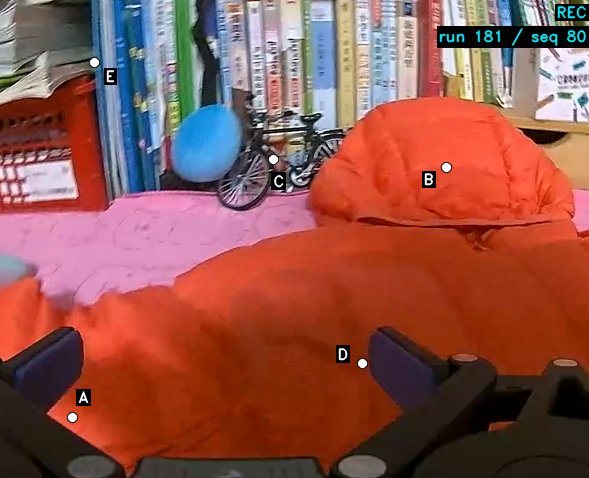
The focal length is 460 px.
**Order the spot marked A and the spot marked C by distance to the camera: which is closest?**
The spot marked A.

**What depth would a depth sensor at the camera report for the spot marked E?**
16.0 in.

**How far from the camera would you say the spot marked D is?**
9.2 in.

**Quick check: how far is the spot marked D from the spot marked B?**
8.4 in.

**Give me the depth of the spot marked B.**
14.9 in.

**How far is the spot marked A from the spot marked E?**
14.1 in.

